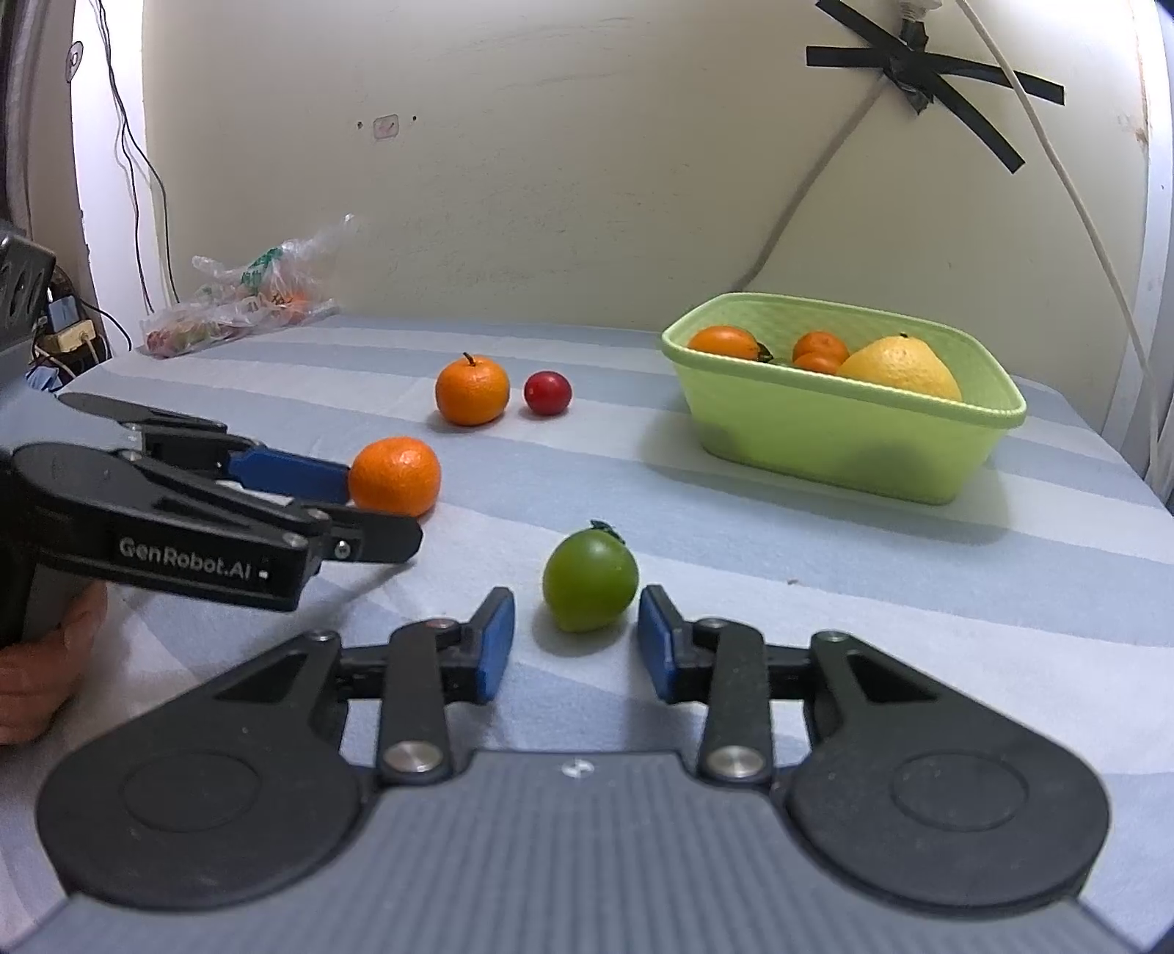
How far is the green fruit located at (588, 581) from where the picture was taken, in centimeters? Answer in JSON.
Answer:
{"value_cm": 14.4}
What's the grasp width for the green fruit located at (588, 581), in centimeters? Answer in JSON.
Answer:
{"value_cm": 2.8}
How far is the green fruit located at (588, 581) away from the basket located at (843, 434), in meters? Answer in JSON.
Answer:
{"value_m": 0.132}
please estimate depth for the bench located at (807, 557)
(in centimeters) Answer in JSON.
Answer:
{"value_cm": 18.7}
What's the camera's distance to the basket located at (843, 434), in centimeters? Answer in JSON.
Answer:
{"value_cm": 20.7}
